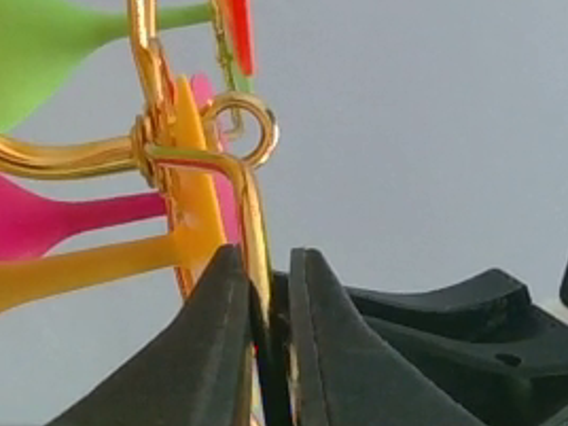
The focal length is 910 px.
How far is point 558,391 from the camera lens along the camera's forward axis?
319mm

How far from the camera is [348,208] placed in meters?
0.78

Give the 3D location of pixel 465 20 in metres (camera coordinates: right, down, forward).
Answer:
(0.150, -0.160, 0.742)

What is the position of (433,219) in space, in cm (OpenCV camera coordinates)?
(12.8, 0.4, 78.6)

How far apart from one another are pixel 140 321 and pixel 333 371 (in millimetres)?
728

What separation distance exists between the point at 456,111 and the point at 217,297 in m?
0.67

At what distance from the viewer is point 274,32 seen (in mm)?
738

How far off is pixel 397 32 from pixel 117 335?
356 millimetres

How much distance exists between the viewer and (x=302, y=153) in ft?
2.52

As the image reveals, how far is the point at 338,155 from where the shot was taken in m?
0.77

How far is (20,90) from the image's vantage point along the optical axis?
0.32 meters

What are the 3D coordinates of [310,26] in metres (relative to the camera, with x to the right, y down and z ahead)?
(0.022, -0.153, 0.738)

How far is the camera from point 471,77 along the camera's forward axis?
0.75 m

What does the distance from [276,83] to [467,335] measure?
425 mm

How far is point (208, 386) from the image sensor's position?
0.09 meters

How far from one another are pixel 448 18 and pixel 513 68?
71 millimetres

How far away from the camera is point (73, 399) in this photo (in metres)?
0.82
